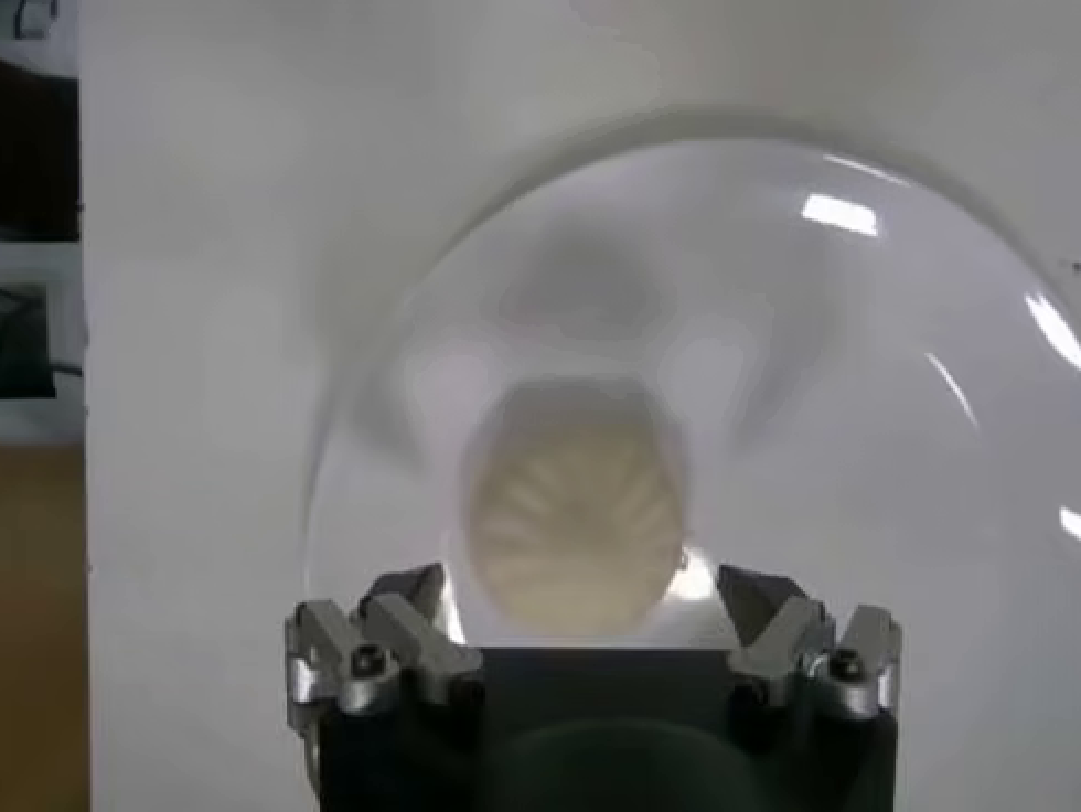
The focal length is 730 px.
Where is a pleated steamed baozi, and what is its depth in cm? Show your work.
Pixel: (579, 530)
Opposite edges: (468, 528), (682, 528)
Apparent size = 682 − 468 = 214 px
Real size ≈ 8.1 cm
Distance = focal length × real size ÷ apparent size = 730 × 8.1 ÷ 214 = 27.6 cm
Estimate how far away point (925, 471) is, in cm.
29.0
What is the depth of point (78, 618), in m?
1.048
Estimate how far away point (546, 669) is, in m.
0.159
